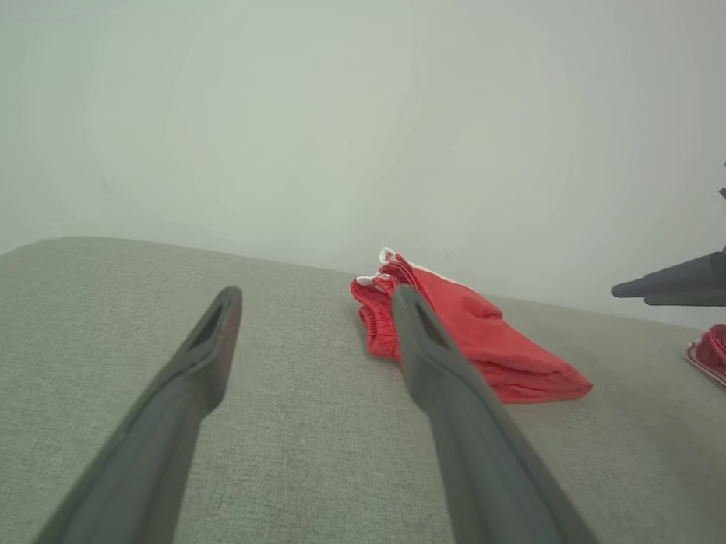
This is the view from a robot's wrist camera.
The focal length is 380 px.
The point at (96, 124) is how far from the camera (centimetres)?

53.3 cm.

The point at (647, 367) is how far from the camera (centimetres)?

44.3 cm.

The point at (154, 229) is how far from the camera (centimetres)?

60.7 cm.

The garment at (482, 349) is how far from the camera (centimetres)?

31.1 cm.

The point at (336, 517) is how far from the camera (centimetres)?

20.4 cm.

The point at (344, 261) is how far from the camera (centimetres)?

67.8 cm.

